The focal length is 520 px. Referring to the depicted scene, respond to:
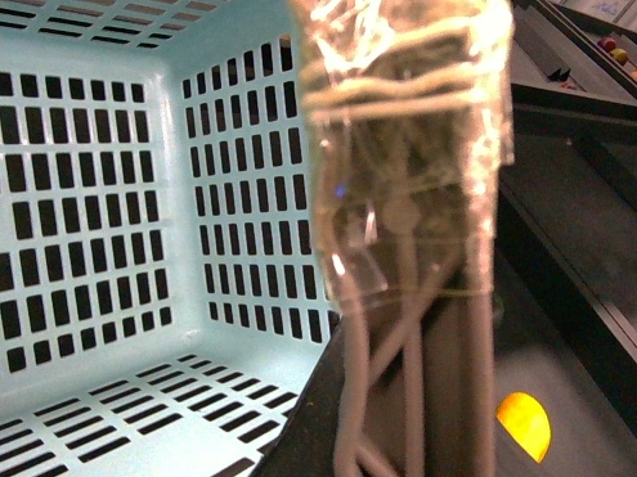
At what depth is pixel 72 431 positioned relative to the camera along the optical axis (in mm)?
261

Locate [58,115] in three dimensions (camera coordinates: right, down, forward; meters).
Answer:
(-0.150, -0.071, 0.294)

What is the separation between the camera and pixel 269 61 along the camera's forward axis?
0.279 metres

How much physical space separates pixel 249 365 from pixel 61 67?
0.205 m

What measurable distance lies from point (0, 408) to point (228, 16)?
24.6 cm

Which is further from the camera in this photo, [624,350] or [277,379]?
[624,350]

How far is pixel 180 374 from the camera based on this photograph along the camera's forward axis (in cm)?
31.6

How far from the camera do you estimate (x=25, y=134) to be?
0.282 meters

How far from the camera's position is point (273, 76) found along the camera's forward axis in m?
0.277

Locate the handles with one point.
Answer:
(408,296)

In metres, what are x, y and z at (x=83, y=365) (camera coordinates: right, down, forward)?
(-0.140, 0.076, 0.308)

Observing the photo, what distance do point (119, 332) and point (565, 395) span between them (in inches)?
25.88

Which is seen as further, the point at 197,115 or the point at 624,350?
the point at 624,350

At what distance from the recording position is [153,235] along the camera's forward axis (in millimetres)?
336

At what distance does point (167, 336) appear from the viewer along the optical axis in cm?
34.4

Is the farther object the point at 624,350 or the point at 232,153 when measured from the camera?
the point at 624,350

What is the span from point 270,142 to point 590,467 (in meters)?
0.643

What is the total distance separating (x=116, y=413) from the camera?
0.273 metres
